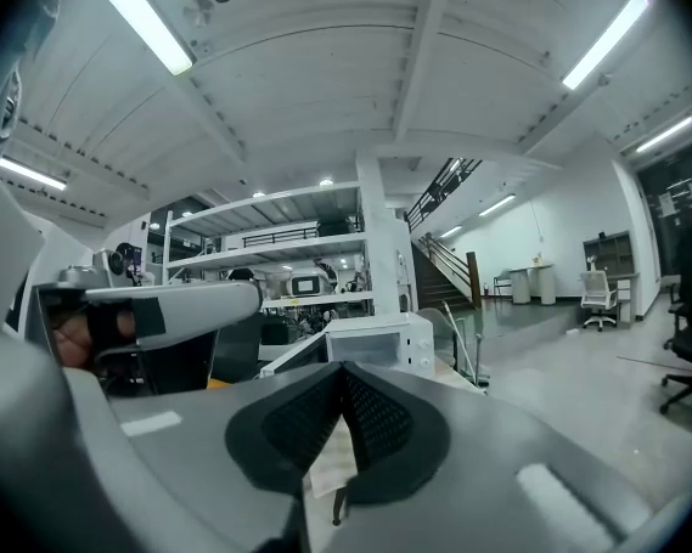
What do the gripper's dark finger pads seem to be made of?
black textured rubber or plastic
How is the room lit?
bright ceiling tube lights
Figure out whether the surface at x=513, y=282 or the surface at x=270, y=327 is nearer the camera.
The surface at x=270, y=327 is nearer.
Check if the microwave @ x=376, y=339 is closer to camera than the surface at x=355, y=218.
Yes.
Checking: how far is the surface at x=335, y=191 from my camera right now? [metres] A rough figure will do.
Around 1.4 meters.
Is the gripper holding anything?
No, nothing is clearly held between the gripper's fingers.
